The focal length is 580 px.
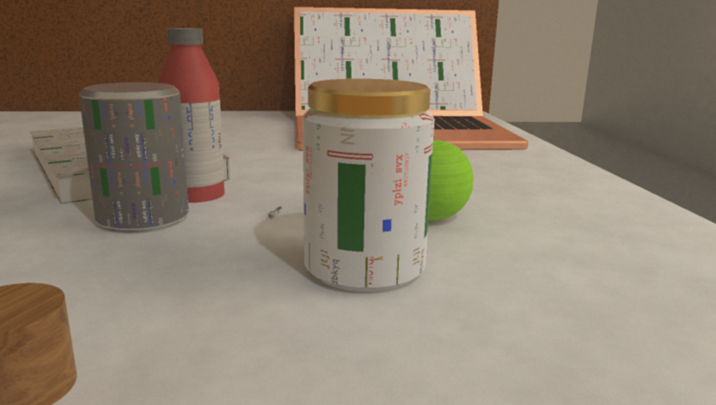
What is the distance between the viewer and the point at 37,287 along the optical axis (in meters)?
0.27

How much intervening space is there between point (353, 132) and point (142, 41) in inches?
30.41

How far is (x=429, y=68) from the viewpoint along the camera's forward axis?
3.160ft

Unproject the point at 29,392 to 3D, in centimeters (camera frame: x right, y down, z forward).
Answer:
(-14.1, 8.2, 24.7)

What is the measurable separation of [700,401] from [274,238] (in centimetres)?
29.7

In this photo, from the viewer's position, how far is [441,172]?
0.46m

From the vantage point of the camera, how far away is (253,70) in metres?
1.01

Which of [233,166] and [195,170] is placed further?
[233,166]

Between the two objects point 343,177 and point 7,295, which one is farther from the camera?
point 343,177

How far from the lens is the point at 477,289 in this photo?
373 mm

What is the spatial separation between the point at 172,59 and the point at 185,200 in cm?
12.6

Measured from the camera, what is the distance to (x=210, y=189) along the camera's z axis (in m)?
0.53

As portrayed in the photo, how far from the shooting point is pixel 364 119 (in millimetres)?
331

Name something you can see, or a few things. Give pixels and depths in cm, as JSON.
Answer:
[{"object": "laptop", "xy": [401, 56], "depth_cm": 96.2}, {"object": "can", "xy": [135, 155], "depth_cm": 43.5}, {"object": "jar", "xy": [366, 182], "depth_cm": 33.8}, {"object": "bottle", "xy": [197, 113], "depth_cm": 50.8}]

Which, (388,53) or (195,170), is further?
(388,53)

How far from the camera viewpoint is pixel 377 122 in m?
0.33

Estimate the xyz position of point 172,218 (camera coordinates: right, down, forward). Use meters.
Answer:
(-0.150, 0.013, 0.466)

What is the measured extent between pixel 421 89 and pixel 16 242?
0.32 meters
